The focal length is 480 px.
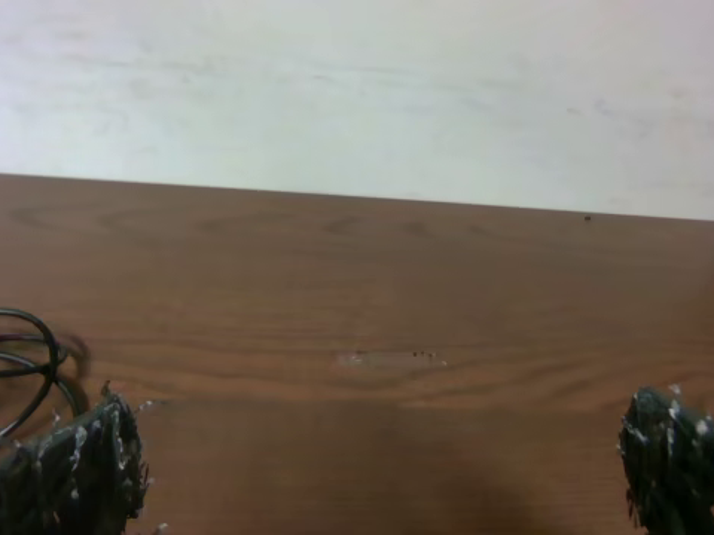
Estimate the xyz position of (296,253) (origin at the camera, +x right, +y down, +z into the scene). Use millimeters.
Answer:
(-59, -14, 481)

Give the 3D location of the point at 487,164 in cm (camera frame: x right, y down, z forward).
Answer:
(15.9, -12.6, 58.1)

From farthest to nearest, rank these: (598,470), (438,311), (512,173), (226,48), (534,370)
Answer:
(512,173) > (226,48) > (438,311) > (534,370) > (598,470)

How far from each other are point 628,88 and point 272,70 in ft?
1.315

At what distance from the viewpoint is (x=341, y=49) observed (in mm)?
520

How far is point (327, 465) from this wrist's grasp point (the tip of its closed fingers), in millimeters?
197

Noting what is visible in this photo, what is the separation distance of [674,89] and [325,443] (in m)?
0.549

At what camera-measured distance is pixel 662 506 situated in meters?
0.081

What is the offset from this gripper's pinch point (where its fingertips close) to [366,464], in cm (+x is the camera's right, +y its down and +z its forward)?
(0.3, 7.9, 18.2)

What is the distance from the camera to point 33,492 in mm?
68

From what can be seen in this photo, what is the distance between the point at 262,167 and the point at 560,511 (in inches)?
18.57

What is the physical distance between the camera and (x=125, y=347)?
353mm

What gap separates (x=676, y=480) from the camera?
0.077 m

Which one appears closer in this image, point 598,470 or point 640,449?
point 640,449

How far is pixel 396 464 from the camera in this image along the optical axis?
0.910 ft

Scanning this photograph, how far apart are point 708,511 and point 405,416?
239 millimetres

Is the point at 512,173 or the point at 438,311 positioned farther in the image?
the point at 512,173

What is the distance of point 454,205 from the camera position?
0.600 meters

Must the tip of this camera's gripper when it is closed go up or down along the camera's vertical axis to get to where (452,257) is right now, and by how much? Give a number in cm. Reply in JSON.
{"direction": "up", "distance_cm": 4.4}

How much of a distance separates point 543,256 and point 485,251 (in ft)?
0.205

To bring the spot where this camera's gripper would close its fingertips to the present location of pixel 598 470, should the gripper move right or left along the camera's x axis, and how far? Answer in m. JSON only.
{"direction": "right", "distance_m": 0.140}

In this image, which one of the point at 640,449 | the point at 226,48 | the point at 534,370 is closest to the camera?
the point at 640,449

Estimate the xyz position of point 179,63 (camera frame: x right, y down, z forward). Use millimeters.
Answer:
(-193, -223, 528)

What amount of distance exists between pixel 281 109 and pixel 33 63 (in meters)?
0.270

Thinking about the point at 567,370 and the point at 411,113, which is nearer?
the point at 567,370

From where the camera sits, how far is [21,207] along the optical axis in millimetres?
532

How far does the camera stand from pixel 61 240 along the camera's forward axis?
0.476 meters
